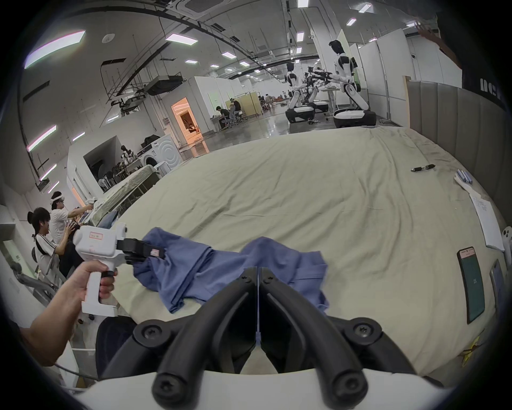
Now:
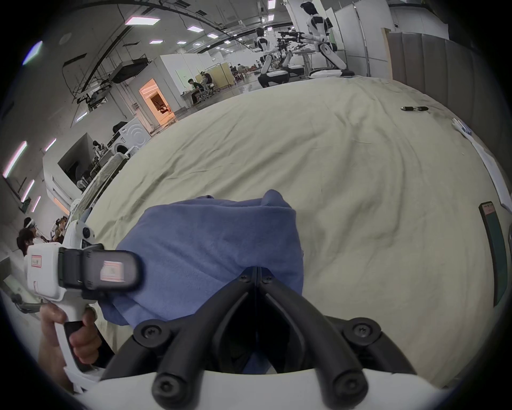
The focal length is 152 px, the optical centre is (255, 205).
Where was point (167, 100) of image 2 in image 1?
[197, 120]
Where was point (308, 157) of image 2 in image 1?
[338, 219]
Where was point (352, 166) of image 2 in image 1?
[365, 228]
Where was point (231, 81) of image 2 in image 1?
[258, 111]
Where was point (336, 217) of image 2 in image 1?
[352, 260]
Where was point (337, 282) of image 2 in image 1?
[350, 294]
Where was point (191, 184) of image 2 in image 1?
[251, 225]
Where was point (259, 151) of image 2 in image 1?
[304, 208]
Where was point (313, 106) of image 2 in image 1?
[342, 168]
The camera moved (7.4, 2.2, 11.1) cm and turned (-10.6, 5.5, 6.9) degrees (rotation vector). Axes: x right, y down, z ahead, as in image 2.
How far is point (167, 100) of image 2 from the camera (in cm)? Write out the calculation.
Same point in image 1: (197, 120)
Lens distortion: too large to triangulate
Depth ≈ 521.5 cm
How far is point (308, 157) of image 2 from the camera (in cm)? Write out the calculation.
Same point in image 1: (338, 219)
Lens distortion: too large to triangulate
Depth ≈ 20.2 cm
